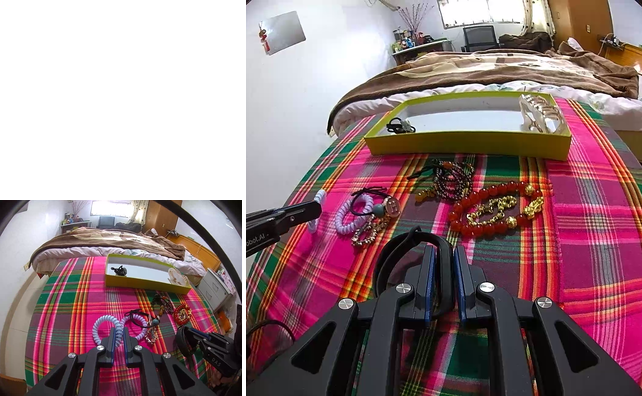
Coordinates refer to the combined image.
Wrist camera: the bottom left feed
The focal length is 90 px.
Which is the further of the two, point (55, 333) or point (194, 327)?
point (194, 327)

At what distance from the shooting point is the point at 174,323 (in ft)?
0.610

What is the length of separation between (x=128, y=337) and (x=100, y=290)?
0.482 feet

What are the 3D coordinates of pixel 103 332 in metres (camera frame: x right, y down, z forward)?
(-0.029, 0.047, 0.152)

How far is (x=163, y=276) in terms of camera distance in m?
0.305

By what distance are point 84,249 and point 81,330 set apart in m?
0.589

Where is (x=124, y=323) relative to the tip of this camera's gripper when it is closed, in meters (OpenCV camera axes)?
(0.009, -0.001, 0.035)

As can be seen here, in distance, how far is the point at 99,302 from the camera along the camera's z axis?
0.634 feet

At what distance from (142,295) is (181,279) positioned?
16.2 centimetres

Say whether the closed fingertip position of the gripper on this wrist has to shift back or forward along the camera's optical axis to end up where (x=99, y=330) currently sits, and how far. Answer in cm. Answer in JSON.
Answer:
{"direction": "forward", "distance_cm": 2.4}

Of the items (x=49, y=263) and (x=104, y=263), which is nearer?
(x=104, y=263)

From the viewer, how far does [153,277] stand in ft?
0.932

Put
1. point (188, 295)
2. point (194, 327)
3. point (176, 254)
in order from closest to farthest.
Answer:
point (194, 327) < point (188, 295) < point (176, 254)

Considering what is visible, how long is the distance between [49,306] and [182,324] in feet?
1.024

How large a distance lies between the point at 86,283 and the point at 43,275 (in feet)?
2.413

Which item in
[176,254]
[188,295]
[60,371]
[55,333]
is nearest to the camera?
[60,371]

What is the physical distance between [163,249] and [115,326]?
1265 mm

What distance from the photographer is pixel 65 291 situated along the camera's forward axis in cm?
19.8

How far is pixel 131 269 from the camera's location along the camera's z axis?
295 millimetres

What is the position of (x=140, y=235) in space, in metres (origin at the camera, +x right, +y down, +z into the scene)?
(0.414, -1.443, 1.489)

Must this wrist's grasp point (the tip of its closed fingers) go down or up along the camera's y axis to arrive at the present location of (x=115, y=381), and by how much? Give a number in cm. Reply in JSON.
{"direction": "down", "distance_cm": 7.8}

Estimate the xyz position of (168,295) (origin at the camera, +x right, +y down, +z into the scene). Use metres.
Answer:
(0.142, -0.030, 0.245)

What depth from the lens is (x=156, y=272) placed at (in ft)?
1.050

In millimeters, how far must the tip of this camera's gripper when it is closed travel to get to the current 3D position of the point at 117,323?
10

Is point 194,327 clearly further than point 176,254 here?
No

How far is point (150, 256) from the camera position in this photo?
1.974 ft

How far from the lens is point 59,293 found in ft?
0.624
